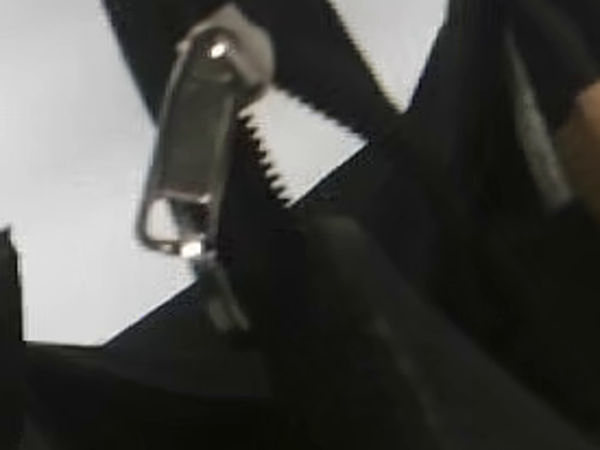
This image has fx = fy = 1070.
Between the surface at column 354, row 416 and the surface at column 33, row 154, the greater distance from the camera belongs to the surface at column 33, row 154.
The distance from the camera to the surface at column 553, row 103 is 5 in.
The camera's distance to the surface at column 500, row 143 comes out to 5 in.
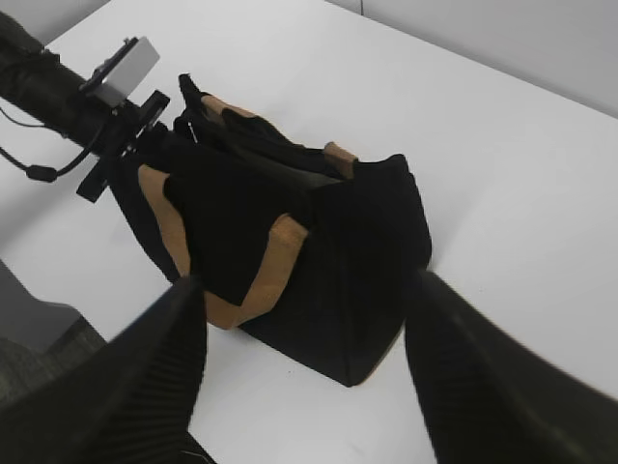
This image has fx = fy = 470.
Between the surface at column 354, row 146 and the surface at column 223, row 26, the greater distance from the camera belongs to the surface at column 223, row 26.
The distance from the camera to the surface at column 436, row 263 is 19 in.
The camera's distance to the surface at column 351, row 55 comes out to 26 in.
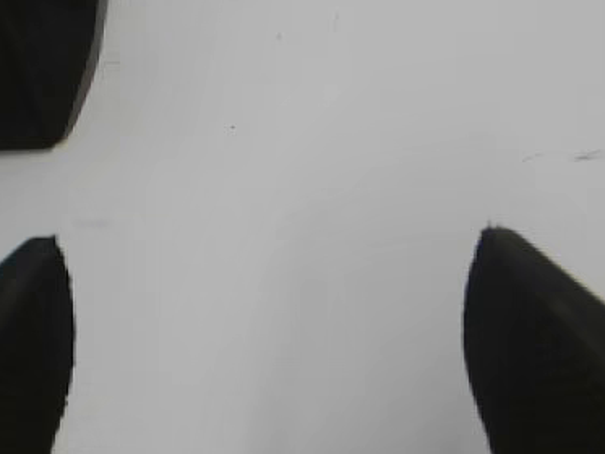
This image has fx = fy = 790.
Between the surface at column 64, row 141 and the surface at column 480, row 321, the greater distance from the camera belongs to the surface at column 64, row 141.
The distance from the camera to the surface at column 438, row 130 is 15 in.
The camera's distance to the surface at column 232, row 135 comes out to 16 in.
